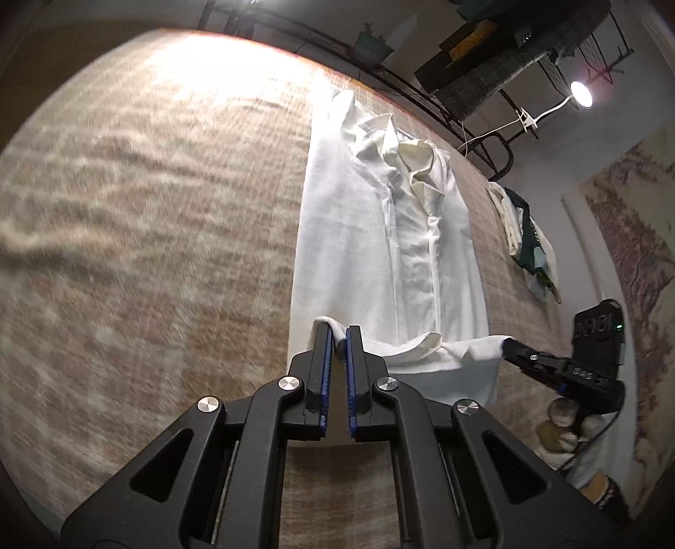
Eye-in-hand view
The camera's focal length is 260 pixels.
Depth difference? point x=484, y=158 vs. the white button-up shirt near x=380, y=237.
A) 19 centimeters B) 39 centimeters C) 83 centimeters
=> C
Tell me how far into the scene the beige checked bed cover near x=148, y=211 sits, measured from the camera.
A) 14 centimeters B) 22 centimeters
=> A
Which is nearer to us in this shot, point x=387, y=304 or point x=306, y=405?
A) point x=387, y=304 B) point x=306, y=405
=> B
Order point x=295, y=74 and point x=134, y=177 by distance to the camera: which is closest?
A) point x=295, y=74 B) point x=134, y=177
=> B
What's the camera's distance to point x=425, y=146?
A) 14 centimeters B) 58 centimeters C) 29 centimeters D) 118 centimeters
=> C
